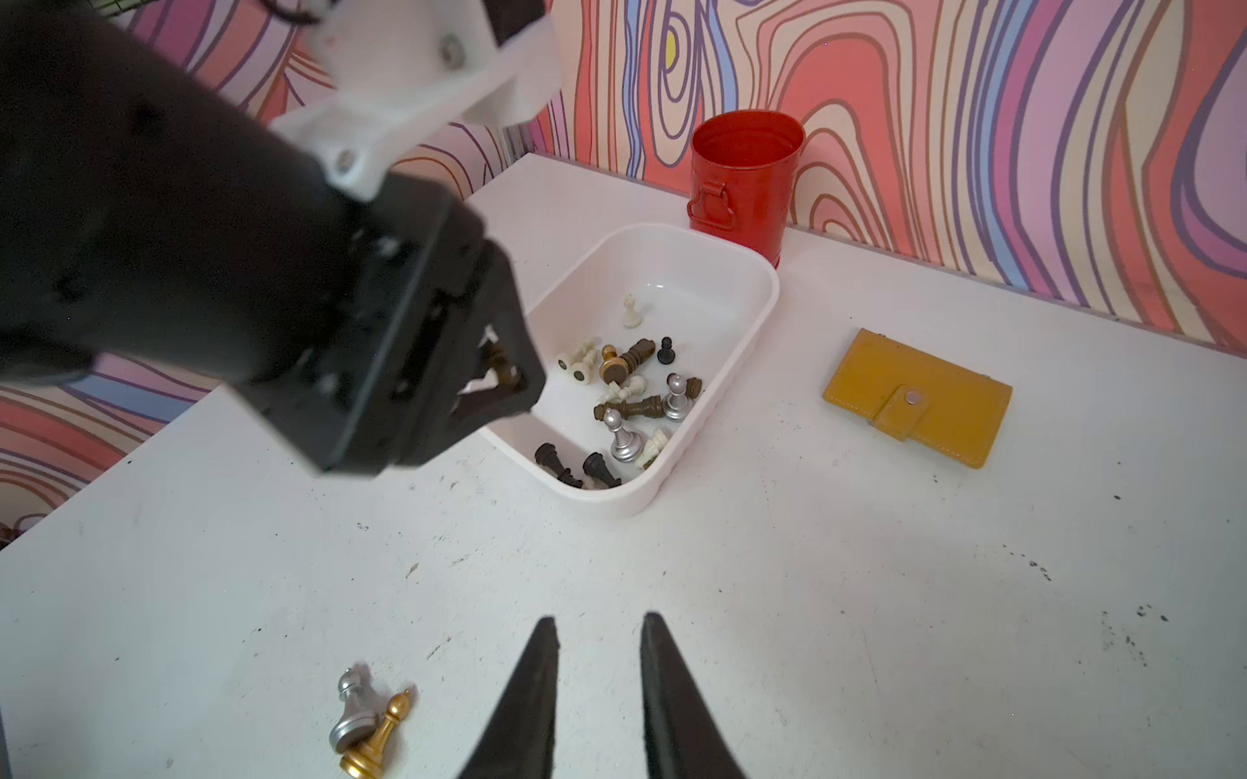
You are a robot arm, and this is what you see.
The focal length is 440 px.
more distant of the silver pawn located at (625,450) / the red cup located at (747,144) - the red cup
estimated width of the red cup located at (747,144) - 8.6 centimeters
